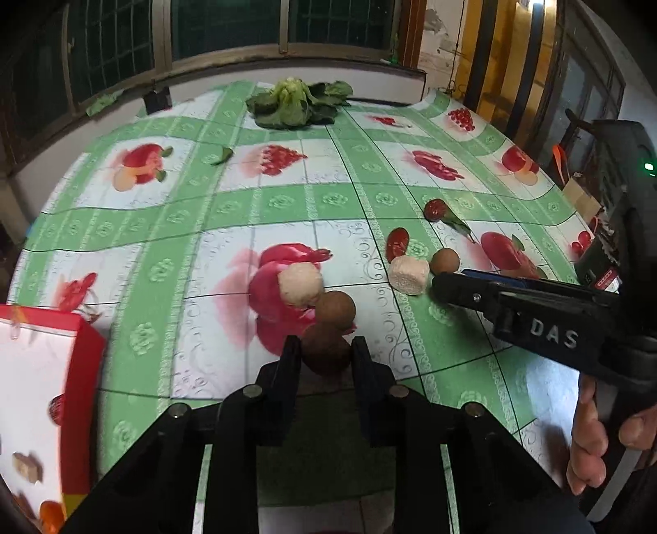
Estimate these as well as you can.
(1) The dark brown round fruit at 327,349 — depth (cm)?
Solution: Maybe 11.1 cm.
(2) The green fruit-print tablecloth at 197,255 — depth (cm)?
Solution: Maybe 17.6 cm.
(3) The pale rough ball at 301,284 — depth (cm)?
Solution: Maybe 14.3 cm.
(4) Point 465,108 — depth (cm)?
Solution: Maybe 39.9 cm.
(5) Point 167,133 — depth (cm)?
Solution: Maybe 26.7 cm.
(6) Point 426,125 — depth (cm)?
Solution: Maybe 44.8 cm.
